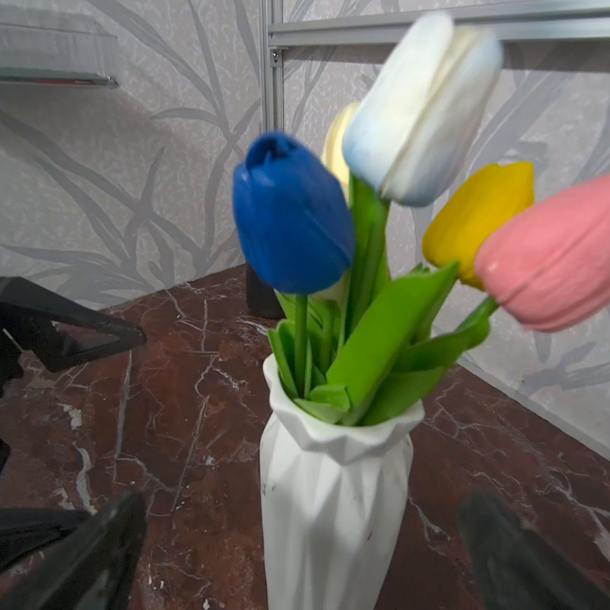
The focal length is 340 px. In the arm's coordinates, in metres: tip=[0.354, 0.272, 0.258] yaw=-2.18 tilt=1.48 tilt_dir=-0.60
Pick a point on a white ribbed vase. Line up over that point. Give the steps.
White ribbed vase: at (331, 471)
Going straight down, the gripper lands: below the image
Gap right in the image ≈ 0.013 m
Gap up in the image ≈ 0.035 m
Image right, in the arm's axes = (cos(yaw), sin(yaw)) = (cos(-2.18), sin(-2.18)) = (-0.572, -0.820)
Image up, in the arm's axes = (-sin(yaw), cos(yaw)) = (0.820, -0.572)
Move = gap right × image right + gap up × image up = 0.013 × (-0.572, -0.820) + 0.035 × (0.820, -0.572) = (0.021, -0.031) m
Goal = tip + move = (0.354, 0.272) + (0.021, -0.031) = (0.375, 0.241) m
Length of the move = √(0.021² + (-0.031)²) = 0.037 m
Lined up already (within 0.02 m)? 0.037 ≥ 0.02, so no
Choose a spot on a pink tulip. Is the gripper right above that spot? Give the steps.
Pink tulip: at (572, 250)
Going straight down, the gripper lands: below the image
Gap right in the image ≈ 0.066 m
Gap up in the image ≈ 0.023 m
Image right, in the arm's axes = (cos(yaw), sin(yaw)) = (cos(-2.18), sin(-2.18)) = (-0.572, -0.820)
Image up, in the arm's axes = (-sin(yaw), cos(yaw)) = (0.820, -0.572)
Move = gap right × image right + gap up × image up = 0.066 × (-0.572, -0.820) + 0.023 × (0.820, -0.572) = (-0.019, -0.067) m
Goal = tip + move = (0.354, 0.272) + (-0.019, -0.067) = (0.335, 0.205) m
Length of the move = √((-0.019)² + (-0.067)²) = 0.070 m
Lined up (within 0.02 m)? 0.070 ≥ 0.02, so no
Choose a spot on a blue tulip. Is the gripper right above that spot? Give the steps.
Blue tulip: at (294, 221)
Going straight down, the gripper lands: below the image
Gap right in the image ≈ -0.001 m
Gap up in the image ≈ 0.029 m
Image right, in the arm's axes = (cos(yaw), sin(yaw)) = (cos(-2.18), sin(-2.18)) = (-0.572, -0.820)
Image up, in the arm's axes = (-sin(yaw), cos(yaw)) = (0.820, -0.572)
Move = gap right × image right + gap up × image up = -0.001 × (-0.572, -0.820) + 0.029 × (0.820, -0.572) = (0.024, -0.016) m
Goal = tip + move = (0.354, 0.272) + (0.024, -0.016) = (0.378, 0.256) m
Length of the move = √(0.024² + (-0.016)²) = 0.029 m
Lined up (within 0.02 m)? 0.029 ≥ 0.02, so no
